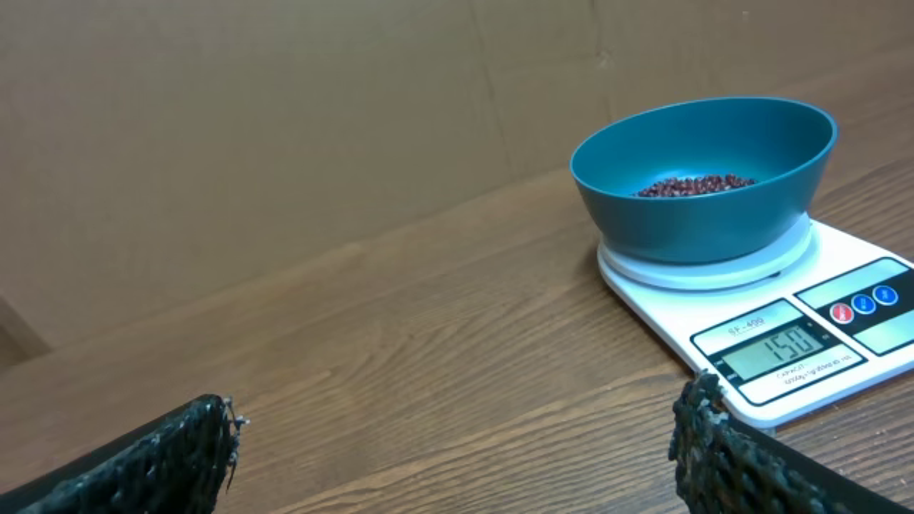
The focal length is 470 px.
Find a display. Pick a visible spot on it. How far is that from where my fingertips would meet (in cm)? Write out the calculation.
Where the fingertips would meet: pixel (454, 422), depth ≈ 9.5 cm
Display: pixel (791, 343), depth ≈ 26.1 cm
Ahead = object depth − fingertip depth = 26.1 − 9.5 = 16.6 cm
Right of the fingertips ≈ 19.0 cm
Down from the fingertips ≈ 1.5 cm
Total distance = √(ahead² + right² + down²) = √(16.6² + 19.0² + 1.5²) = 25.3 cm
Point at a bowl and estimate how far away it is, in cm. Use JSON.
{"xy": [760, 137], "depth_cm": 35.6}
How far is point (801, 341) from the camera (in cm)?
26.1
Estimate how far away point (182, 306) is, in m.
0.60
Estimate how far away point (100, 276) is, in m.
0.58
